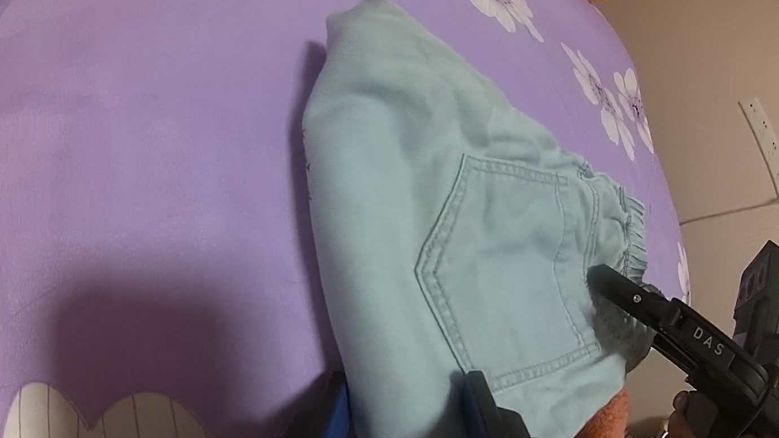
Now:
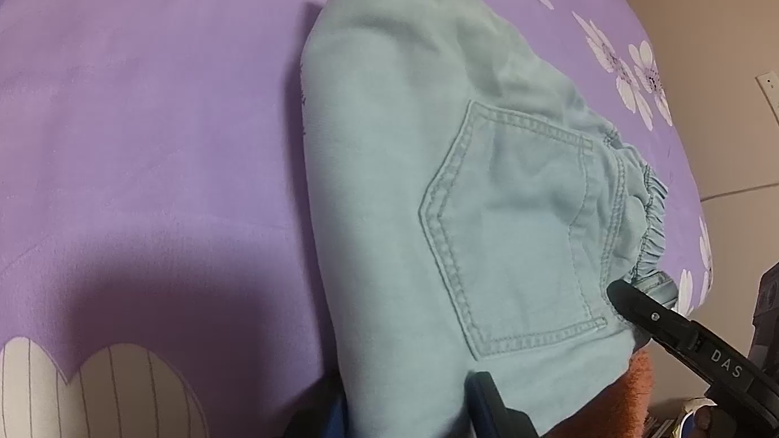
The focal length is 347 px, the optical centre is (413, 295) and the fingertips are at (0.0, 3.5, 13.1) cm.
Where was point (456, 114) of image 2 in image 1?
[449, 172]
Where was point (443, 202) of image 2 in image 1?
[439, 258]
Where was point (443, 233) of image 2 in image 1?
[440, 288]
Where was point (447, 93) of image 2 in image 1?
[439, 153]
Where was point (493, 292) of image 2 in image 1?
[490, 334]
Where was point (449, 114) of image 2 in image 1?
[440, 174]
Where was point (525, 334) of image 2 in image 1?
[522, 369]
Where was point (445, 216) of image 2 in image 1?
[441, 272]
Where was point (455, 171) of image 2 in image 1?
[449, 228]
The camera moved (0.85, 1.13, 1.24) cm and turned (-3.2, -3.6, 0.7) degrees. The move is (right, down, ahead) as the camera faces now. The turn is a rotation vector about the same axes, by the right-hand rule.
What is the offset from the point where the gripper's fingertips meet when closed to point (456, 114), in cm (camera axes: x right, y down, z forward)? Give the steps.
Match in image 1: (449, 172)
Lens distortion: too large to triangulate
Depth ≈ 11.7 cm
Right of the camera ≈ 1.6 cm
Down from the camera ≈ -6.8 cm
Offset = (right, down, depth) - fingertips = (1.6, -6.8, 11.7) - (0.0, 3.5, 13.1) = (1.6, -10.3, -1.4) cm
Would the fingertips close on that exact spot? no
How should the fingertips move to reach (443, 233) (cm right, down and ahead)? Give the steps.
Match in image 1: (440, 288)
Lens distortion: small
Without the rotation = (440, 288) rotated by (3.2, 3.6, -0.7) degrees = (462, 268)
Parallax in y = 268 - 233 = 35 px
Pixels from centre = 268 - 295 = -27 px
Depth = (focal length · move down - pixels from centre · move ahead) / parallax = (347 · 1.13 - (-27) · 1.24) / 35 = (392.11 - (-33.48)) / 35 = 425.59 / 35 = 12.2 cm
Right of the camera = (x - centre x) · depth / focal length = (443 - 413) · 12.2 / 347 = 1.1 cm
Down from the camera = (y - centre y) · depth / focal length = (233 - 295) · 12.2 / 347 = -2.2 cm
Offset = (right, down, depth) - fingertips = (1.1, -2.2, 12.2) - (0.0, 3.5, 13.1) = (1.1, -5.7, -0.9) cm
Would the fingertips close on that exact spot? no
